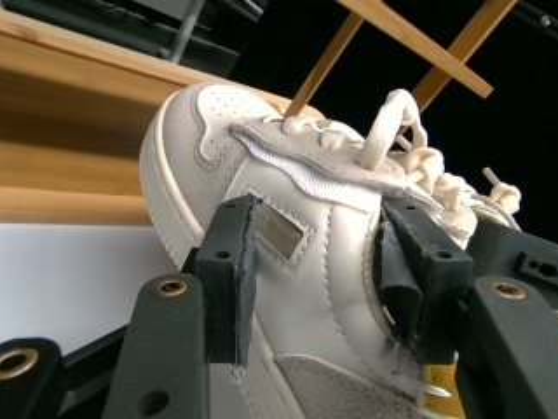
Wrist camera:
what depth is the spot at (204, 168) at
Tell me briefly.
Roughly 13.2 cm.
From the spot at (197, 147), how far is the spot at (203, 201)? Tell me briefly.
Around 2.5 cm, point to point.
Please report the distance between the lens and the spot at (197, 147). Answer in a sentence.
I'd say 13.9 cm.
The spot at (61, 37) closer than 20 cm to the lens? Answer yes or no.
No.
I'd like to know the distance between the spot at (128, 288) and the spot at (269, 20). Answer in a sentence.
The distance is about 164.3 cm.
